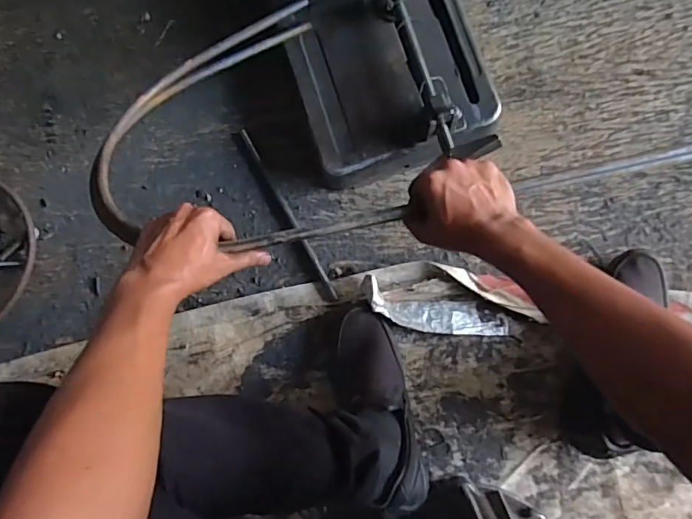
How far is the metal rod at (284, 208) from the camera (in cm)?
73.2
